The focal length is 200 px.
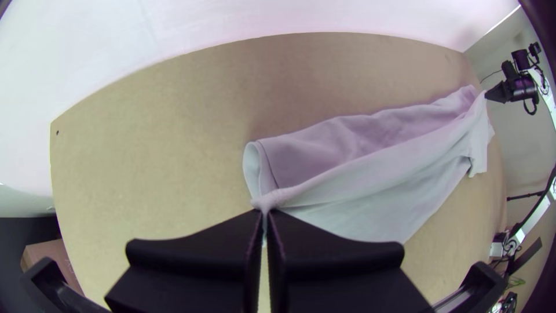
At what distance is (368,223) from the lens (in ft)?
0.67

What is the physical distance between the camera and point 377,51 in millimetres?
264

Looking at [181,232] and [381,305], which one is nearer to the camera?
[381,305]

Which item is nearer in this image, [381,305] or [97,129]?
[381,305]

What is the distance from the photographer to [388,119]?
230mm

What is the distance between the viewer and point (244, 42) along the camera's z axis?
0.23 m

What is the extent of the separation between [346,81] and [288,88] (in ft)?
0.28

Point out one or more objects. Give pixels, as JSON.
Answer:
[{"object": "shirt", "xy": [371, 174]}]

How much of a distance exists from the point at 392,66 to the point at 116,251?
0.48 meters

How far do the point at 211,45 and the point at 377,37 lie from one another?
29.0 centimetres

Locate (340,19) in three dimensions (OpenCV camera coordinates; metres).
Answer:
(0.118, -0.220, 0.243)

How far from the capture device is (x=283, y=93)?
0.721 ft

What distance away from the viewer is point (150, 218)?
6.90 inches

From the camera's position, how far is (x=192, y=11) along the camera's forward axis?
160 mm

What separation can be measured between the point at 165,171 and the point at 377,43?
1.246 ft

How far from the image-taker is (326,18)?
0.779 ft

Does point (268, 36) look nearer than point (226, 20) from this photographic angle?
No

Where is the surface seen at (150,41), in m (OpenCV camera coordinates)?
(-0.131, -0.134, 0.171)
